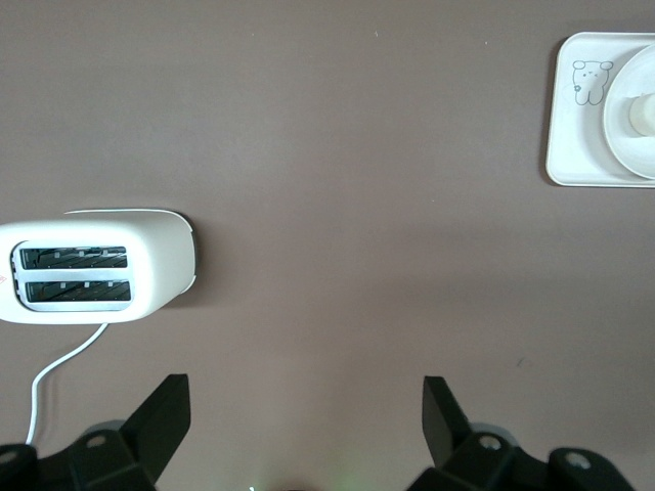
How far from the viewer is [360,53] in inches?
23.07

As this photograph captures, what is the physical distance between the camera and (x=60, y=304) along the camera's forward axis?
1.608 ft

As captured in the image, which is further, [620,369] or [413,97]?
[620,369]

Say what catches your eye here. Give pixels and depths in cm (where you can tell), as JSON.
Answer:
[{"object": "white toaster", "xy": [97, 268], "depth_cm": 48.9}, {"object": "tray", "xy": [574, 142], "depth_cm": 60.4}, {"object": "bun", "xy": [643, 112]}, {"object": "plate", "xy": [624, 142], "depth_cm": 60.5}]

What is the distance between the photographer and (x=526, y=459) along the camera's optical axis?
0.106 meters

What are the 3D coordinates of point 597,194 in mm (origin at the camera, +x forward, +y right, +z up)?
(621, 421, 87)

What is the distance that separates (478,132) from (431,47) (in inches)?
5.69

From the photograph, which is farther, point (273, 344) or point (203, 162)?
point (273, 344)

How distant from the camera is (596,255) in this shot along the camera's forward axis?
637 millimetres

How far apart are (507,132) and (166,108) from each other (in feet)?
1.710

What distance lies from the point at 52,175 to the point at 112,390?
36.7 cm

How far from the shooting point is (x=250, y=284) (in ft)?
2.114

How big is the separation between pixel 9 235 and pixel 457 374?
672 millimetres

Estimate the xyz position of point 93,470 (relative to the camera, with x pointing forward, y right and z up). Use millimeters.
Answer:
(92, -56, -52)

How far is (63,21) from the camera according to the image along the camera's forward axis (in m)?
0.576

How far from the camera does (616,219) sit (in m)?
0.628

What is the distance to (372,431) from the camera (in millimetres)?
689
